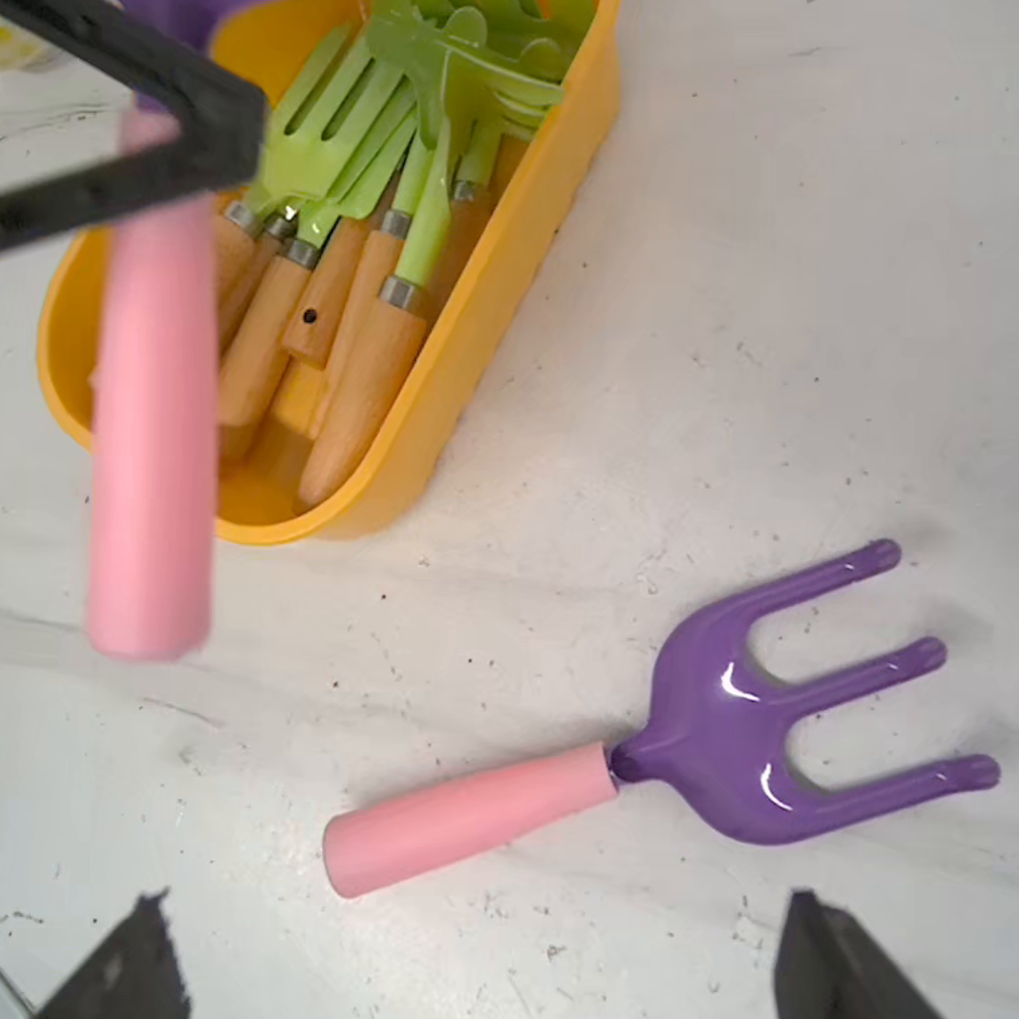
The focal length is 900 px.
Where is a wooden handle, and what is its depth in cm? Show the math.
Location: (309, 334)
Endpoints: (300, 359), (356, 219)
Apparent size = √((356 - 300)² + (359 - 219)²) = 151 px
True size ≈ 5.6 cm
Distance from the camera = focal length · true size / apparent size = 900 · 5.6 / 151 = 33.4 cm
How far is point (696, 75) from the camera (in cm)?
35.6
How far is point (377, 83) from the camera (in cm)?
36.0
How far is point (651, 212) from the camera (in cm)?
34.8
